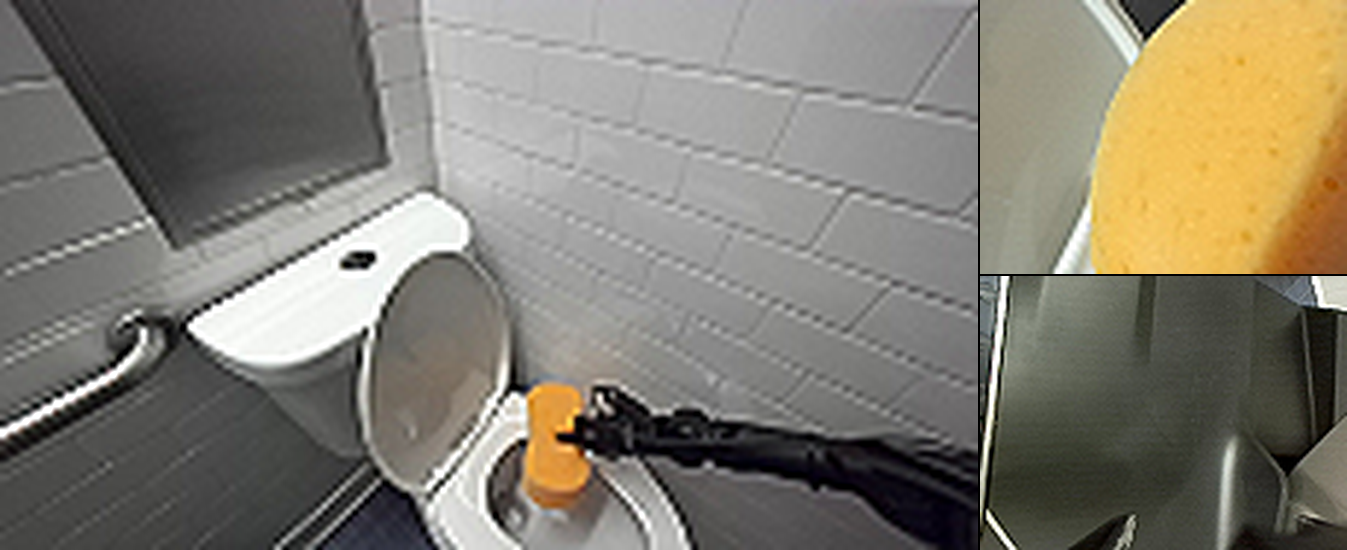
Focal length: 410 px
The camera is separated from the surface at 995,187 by 27.9 cm.
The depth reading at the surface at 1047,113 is 28.0 cm.
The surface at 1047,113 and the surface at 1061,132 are 1.6 cm apart.
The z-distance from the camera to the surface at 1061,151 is 28.9 cm.
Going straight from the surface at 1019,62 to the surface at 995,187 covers 8.8 cm.
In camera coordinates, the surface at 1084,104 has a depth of 28.7 cm.
